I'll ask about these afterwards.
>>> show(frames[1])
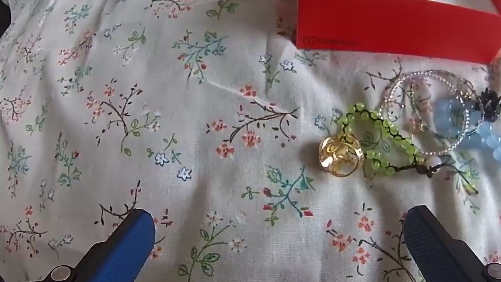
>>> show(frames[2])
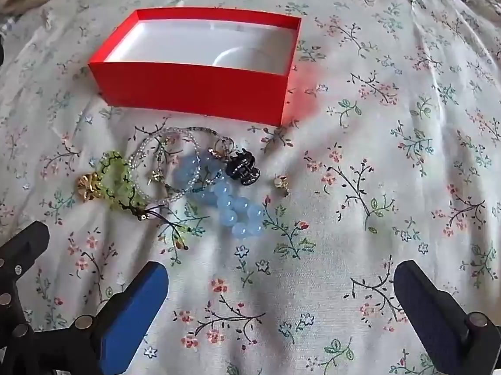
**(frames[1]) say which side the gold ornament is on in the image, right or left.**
Right

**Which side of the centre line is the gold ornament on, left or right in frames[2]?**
Left

